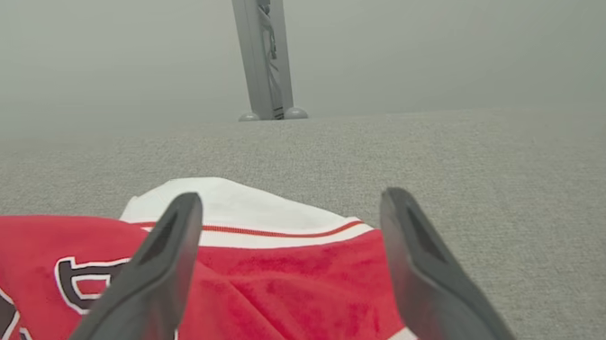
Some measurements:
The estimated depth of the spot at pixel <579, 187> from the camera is 0.29 m.
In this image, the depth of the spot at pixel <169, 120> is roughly 0.74 m.
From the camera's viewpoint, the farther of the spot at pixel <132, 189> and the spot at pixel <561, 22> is the spot at pixel <561, 22>.
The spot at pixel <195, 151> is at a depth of 0.37 m.
